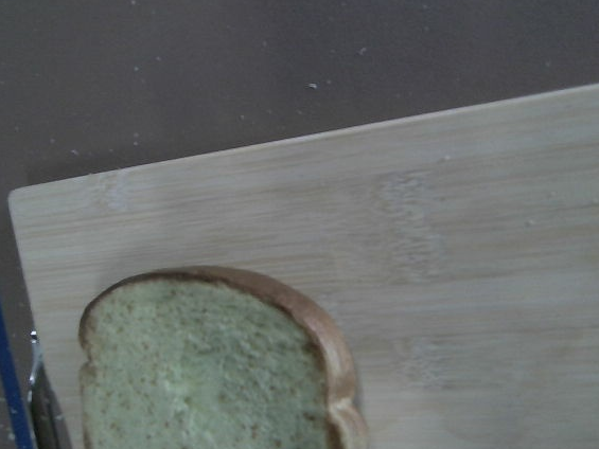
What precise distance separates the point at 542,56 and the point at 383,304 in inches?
3.89

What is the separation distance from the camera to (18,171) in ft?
0.726

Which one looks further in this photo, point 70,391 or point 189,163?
point 70,391

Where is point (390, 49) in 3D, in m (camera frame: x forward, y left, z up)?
(0.177, -0.032, 0.063)

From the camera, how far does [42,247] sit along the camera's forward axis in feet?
0.668

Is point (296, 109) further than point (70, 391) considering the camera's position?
No

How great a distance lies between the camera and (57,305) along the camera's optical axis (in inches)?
8.09

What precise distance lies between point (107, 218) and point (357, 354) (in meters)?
0.111

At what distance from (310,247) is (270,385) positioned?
5.2cm

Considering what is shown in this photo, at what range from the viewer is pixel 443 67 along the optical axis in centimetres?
17.3

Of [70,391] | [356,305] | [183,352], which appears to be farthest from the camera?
[70,391]

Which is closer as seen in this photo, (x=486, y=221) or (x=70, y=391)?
(x=486, y=221)

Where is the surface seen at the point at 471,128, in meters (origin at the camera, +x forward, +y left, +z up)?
(0.159, -0.055, 0.031)

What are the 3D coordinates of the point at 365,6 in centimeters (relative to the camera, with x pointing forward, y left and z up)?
(17.7, -2.3, 7.8)

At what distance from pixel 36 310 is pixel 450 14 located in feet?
0.663

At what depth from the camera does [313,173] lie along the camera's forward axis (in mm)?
173

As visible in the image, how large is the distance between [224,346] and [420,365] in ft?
0.230

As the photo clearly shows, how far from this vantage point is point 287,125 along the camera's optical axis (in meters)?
0.189

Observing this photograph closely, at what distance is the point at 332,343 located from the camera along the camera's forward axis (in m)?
0.144

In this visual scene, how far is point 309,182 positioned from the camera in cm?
17.4

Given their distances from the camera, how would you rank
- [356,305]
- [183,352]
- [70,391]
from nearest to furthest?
[183,352]
[356,305]
[70,391]

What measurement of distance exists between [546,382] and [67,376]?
0.618 ft

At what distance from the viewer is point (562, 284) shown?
0.518ft
